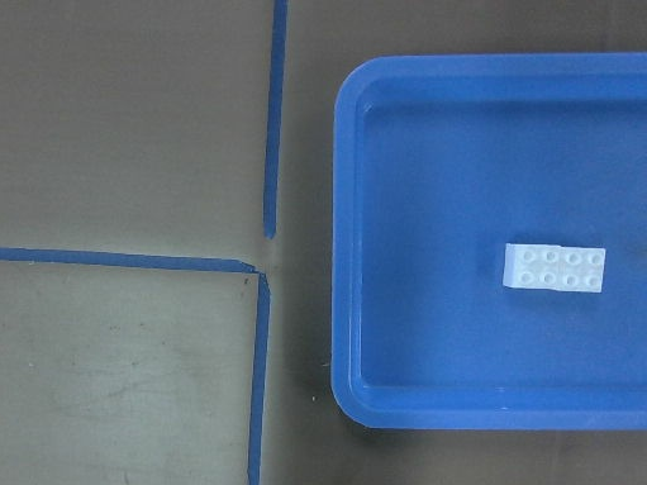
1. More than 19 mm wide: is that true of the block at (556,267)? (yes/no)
yes
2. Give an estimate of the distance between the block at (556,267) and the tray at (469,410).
123 mm
